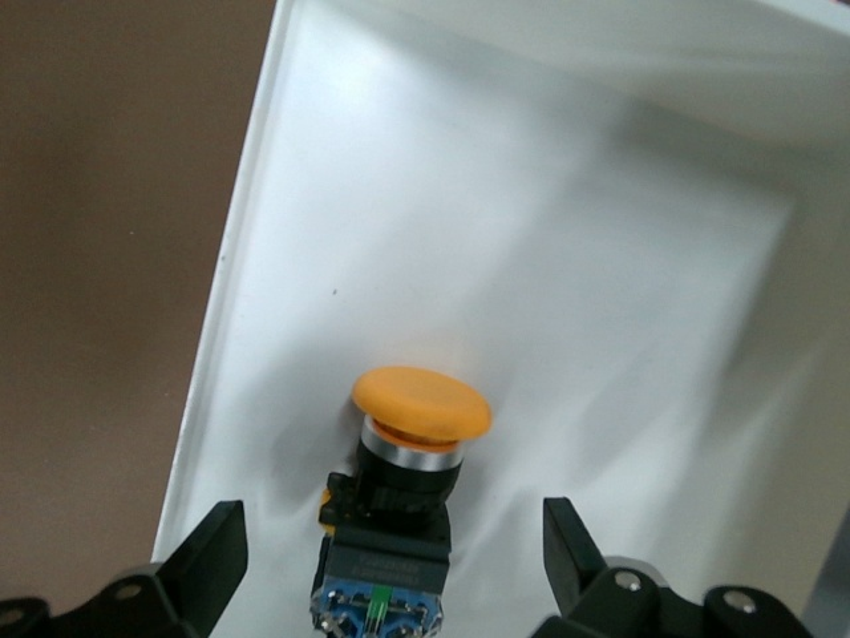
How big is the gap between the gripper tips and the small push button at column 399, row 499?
Something like 0.03 metres.
